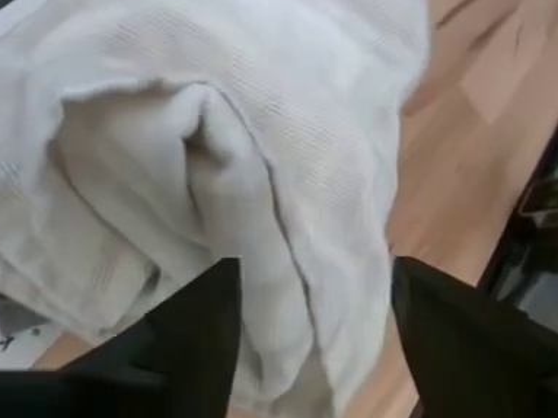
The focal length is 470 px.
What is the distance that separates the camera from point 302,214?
0.479 ft

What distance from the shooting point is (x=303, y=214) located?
0.146 meters

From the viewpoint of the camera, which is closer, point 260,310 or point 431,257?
point 260,310

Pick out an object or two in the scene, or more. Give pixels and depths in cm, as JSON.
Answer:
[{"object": "towel", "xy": [214, 147], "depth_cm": 13.1}]

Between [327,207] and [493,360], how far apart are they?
0.295 feet

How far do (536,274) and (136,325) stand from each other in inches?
13.10

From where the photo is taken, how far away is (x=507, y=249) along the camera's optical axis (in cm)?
34.8

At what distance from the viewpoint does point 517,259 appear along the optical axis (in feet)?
1.129

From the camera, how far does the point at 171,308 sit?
0.251 feet

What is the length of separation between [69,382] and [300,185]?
0.379ft

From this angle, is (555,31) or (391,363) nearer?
(391,363)

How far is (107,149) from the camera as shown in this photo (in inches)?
5.36

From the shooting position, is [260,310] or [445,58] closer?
[260,310]

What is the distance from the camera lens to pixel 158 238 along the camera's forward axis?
15.1 centimetres

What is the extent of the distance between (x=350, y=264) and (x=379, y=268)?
15 mm

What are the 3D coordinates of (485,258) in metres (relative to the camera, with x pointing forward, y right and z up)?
(0.338, 0.145, -0.035)

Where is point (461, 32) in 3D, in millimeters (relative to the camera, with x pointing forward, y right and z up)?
(392, 151, 147)

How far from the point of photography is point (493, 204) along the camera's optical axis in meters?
0.358
